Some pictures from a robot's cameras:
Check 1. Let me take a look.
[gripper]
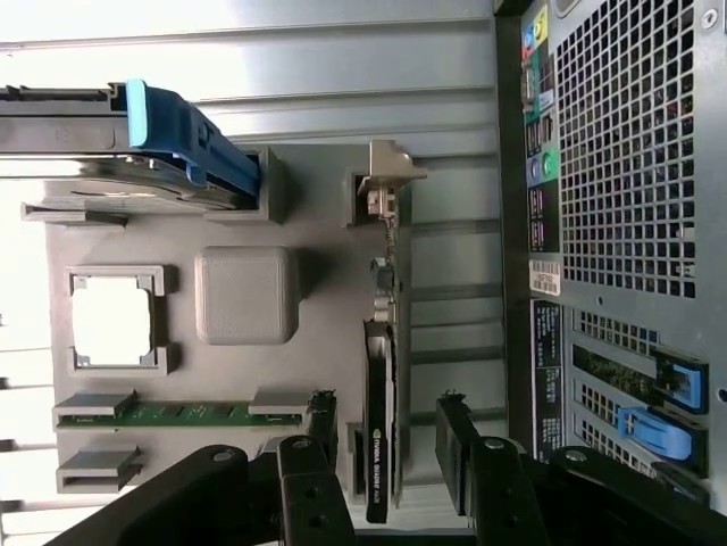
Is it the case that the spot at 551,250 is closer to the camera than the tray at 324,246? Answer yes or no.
yes
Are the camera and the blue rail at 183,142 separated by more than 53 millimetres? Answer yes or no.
yes
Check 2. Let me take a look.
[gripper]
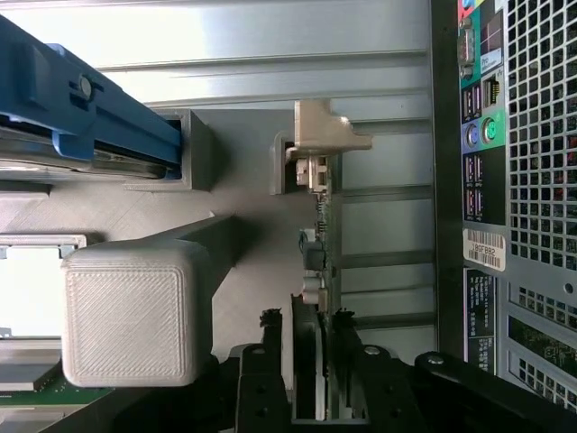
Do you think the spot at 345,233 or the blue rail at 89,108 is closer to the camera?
the blue rail at 89,108
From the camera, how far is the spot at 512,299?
approximately 193 millimetres
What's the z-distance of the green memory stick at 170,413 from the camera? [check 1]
approximately 257 millimetres
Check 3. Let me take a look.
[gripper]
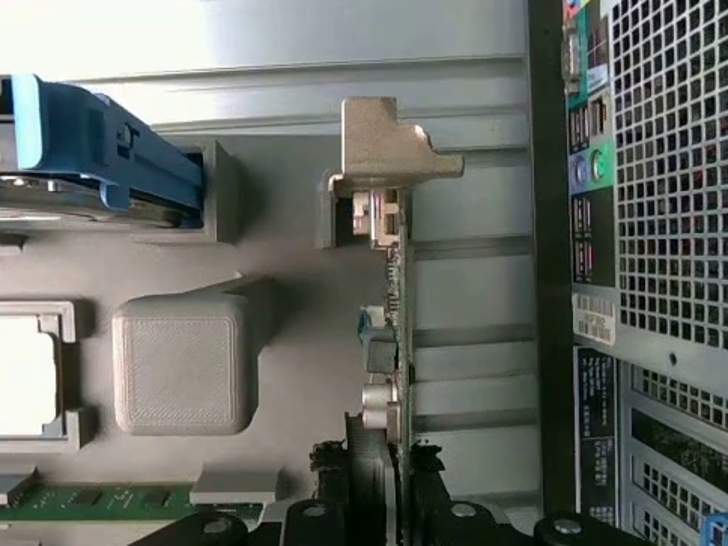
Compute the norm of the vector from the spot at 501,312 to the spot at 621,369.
approximately 56 millimetres
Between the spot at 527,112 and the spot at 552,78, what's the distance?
approximately 16 millimetres
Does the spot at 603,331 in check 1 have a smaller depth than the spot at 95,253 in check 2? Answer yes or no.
no
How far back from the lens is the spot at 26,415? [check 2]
approximately 213 millimetres
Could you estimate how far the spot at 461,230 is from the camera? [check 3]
approximately 269 millimetres
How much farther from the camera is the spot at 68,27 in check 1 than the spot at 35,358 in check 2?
55 millimetres
